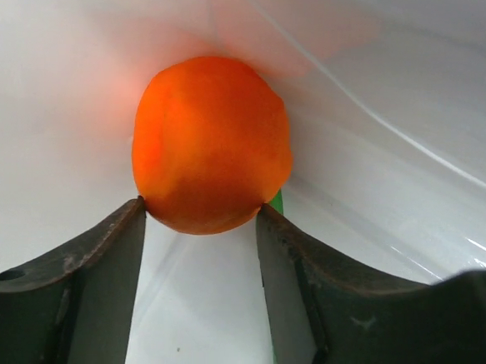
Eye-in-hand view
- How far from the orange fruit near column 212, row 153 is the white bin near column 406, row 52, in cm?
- 9.2 centimeters
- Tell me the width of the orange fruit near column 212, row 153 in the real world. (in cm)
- 6.6 centimeters
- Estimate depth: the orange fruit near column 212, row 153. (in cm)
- 13.4 centimeters
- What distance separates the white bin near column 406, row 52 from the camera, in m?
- 0.147 meters
